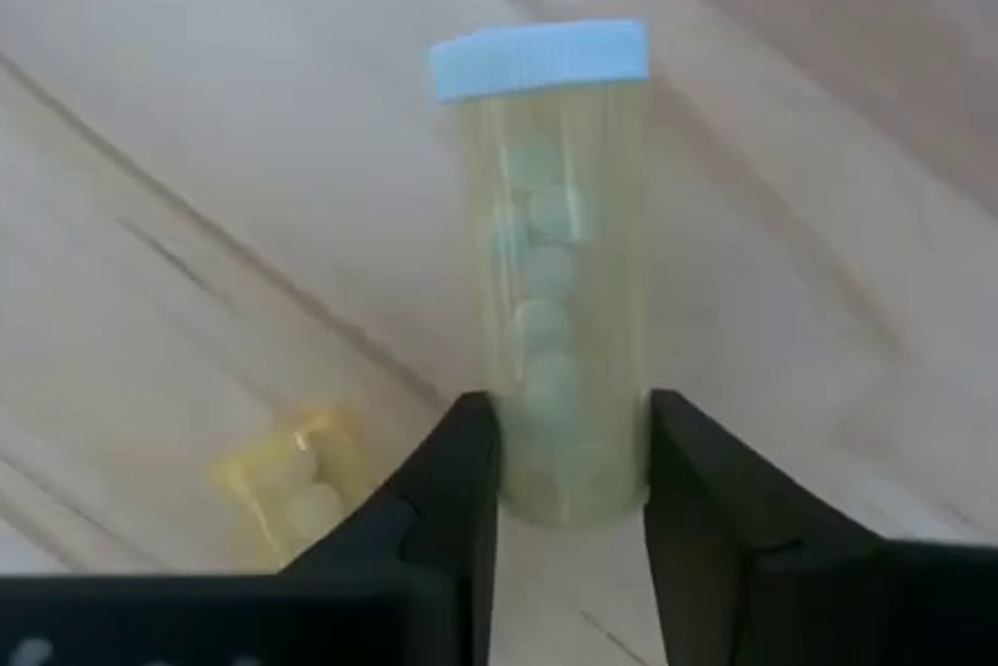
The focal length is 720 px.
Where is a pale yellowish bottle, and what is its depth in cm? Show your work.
Pixel: (544, 263)
Edges: (537, 26), (566, 524)
Apparent size = √((566 - 537)² + (524 - 26)²) = 499 px
True size ≈ 6.8 cm
Depth = focal length · true size / apparent size = 720 · 6.8 / 499 = 9.8 cm
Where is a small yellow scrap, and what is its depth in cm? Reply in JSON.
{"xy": [290, 471], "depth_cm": 12.7}
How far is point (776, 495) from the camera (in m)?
0.070
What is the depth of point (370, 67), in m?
0.117
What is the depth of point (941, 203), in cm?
11.2
